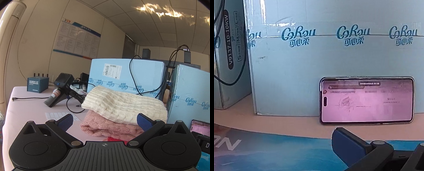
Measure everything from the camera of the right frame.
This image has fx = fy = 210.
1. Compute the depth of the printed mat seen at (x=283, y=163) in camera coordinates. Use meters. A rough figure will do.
About 0.25 meters
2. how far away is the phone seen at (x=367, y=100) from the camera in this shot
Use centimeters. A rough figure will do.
About 34 centimeters
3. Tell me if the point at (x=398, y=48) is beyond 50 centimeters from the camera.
No
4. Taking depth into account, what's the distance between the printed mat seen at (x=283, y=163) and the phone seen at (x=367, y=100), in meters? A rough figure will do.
About 0.17 meters
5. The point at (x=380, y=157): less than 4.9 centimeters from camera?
No
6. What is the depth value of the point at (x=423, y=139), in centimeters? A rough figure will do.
About 29 centimeters
